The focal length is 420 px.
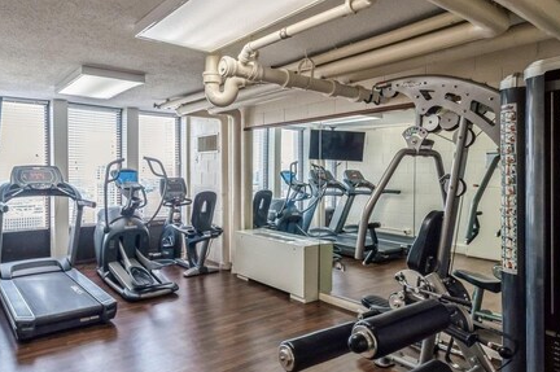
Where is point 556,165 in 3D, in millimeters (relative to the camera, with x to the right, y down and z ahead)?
(1247, -88, 2014)

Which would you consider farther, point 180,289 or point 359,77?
point 180,289

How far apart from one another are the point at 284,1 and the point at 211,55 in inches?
36.6

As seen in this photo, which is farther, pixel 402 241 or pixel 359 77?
pixel 402 241

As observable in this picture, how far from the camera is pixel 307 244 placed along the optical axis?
462 cm

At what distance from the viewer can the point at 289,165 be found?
6236 millimetres

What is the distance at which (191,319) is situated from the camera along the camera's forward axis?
385 cm

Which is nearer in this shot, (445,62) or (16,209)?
(445,62)

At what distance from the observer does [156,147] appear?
6.86m

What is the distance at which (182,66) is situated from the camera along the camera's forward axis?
4.05 meters

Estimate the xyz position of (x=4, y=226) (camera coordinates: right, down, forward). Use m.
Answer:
(-3.88, 0.56, 5.53)

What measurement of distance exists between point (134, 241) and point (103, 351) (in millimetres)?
2124

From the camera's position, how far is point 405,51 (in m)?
2.94

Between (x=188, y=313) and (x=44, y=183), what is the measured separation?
2.29 metres

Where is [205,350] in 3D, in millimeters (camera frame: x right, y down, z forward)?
(-589, 1299, 3168)

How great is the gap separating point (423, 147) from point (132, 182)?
3731 mm

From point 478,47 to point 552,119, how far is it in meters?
1.16

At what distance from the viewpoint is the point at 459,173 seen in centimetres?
229

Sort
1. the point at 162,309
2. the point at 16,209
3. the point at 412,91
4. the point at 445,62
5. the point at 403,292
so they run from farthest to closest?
the point at 16,209 > the point at 162,309 > the point at 445,62 > the point at 412,91 > the point at 403,292

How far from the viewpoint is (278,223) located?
596 centimetres

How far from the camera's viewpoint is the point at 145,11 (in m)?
2.64

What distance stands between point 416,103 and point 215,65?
1486 mm

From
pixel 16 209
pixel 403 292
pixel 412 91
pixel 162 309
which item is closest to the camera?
pixel 403 292
